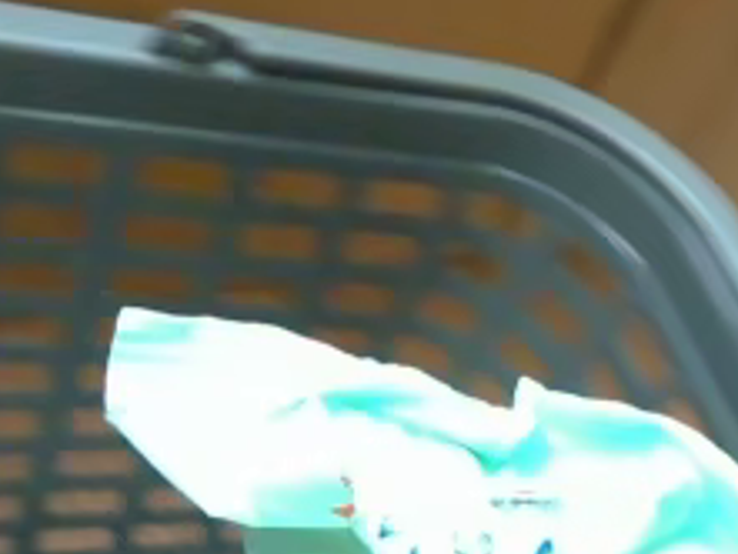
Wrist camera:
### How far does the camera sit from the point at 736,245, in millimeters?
318 millimeters.

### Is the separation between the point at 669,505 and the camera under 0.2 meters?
Yes.

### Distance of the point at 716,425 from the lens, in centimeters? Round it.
31 centimeters.

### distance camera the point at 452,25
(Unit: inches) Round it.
21 inches.

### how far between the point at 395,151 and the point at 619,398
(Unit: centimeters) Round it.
11 centimeters.

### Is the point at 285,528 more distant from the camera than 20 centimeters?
No.

